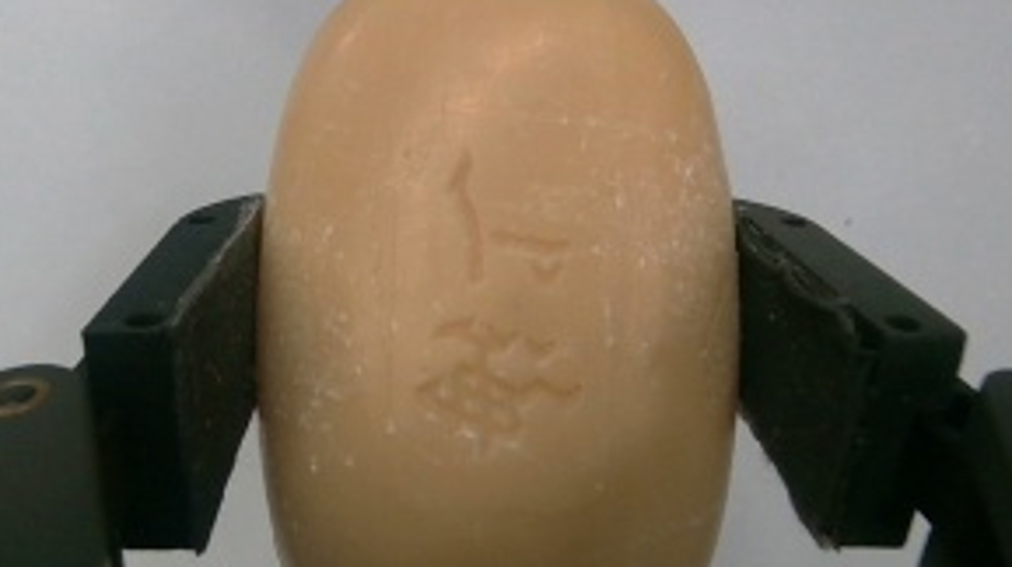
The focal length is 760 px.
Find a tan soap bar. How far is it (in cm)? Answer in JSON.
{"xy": [498, 306], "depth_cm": 8.3}
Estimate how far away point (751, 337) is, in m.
0.10
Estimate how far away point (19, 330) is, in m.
0.20
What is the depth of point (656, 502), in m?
0.09
